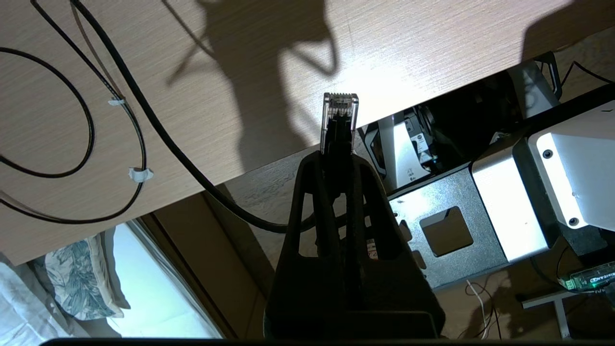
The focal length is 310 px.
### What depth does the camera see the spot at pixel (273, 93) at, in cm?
42.3 centimetres or so.

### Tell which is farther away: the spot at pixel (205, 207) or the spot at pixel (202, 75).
The spot at pixel (205, 207) is more distant.

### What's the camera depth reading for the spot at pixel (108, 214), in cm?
About 50.9 centimetres.

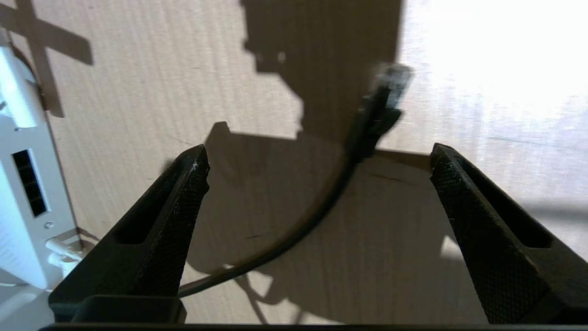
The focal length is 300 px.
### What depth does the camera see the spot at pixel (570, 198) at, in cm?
11.4 centimetres or so.

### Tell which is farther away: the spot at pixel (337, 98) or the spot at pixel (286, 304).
The spot at pixel (286, 304) is more distant.

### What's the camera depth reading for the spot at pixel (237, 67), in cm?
About 13.9 centimetres.

